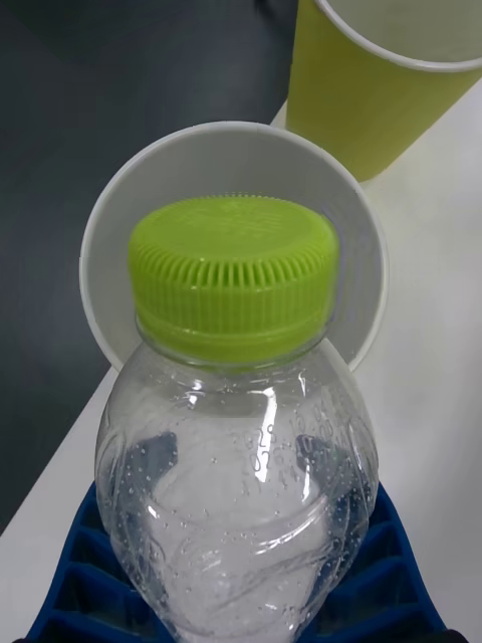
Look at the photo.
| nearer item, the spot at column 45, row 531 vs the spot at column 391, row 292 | The spot at column 45, row 531. |
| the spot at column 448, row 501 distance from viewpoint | 476 millimetres. |
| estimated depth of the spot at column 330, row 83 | 357 millimetres. |
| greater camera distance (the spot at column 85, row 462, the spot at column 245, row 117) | The spot at column 245, row 117. |
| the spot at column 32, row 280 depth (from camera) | 498 millimetres. |
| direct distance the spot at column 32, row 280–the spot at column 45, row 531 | 297 millimetres. |
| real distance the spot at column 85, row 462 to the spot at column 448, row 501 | 435 millimetres. |
